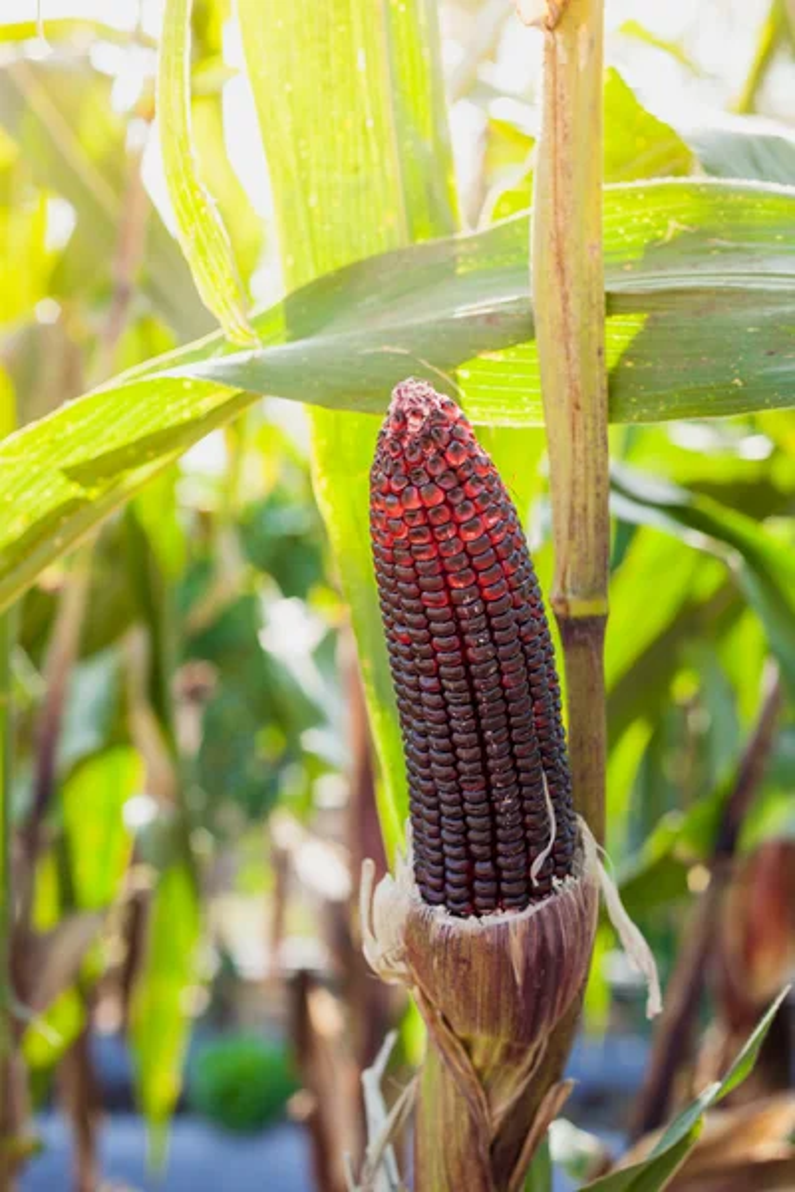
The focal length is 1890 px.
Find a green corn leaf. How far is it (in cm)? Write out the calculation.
Location: (165, 1000)
Endpoints: (154, 1159), (177, 861)
Size in the image = √((177 − 154)² + (1159 − 861)²) = 299 px
Real size ≈ 21.9 cm
Distance from the camera = focal length × real size / size in the image = 1890 × 21.9 / 299 = 138.4 cm
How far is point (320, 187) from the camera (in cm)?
64.5
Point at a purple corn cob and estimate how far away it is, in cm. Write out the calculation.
Location: (468, 666)
Endpoints: (420, 384), (507, 908)
Size in the image = √((507 − 420)² + (908 − 384)²) = 531 px
Real size ≈ 14.8 cm
Distance from the camera = focal length × real size / size in the image = 1890 × 14.8 / 531 = 52.7 cm
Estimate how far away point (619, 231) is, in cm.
61.0
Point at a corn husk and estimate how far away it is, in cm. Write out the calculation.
Location: (485, 1018)
Endpoints: (477, 1189), (493, 914)
Size in the image = √((493 − 477)² + (1189 − 914)²) = 275 px
Real size ≈ 8.1 cm
Distance from the camera = focal length × real size / size in the image = 1890 × 8.1 / 275 = 55.7 cm
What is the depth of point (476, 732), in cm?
52.6
